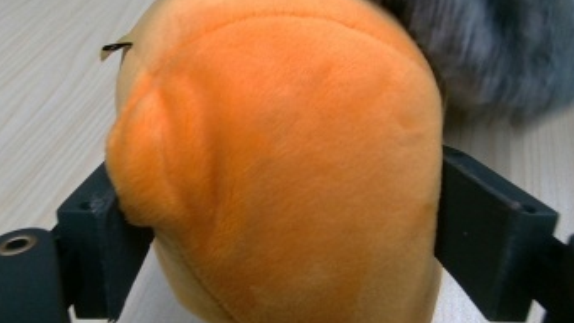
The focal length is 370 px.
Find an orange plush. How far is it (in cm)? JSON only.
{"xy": [273, 150], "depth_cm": 6.6}
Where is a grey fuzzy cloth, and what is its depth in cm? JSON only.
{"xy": [494, 0], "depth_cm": 9.5}
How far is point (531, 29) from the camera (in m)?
0.10
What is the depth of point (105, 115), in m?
0.24
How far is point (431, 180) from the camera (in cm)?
7.6
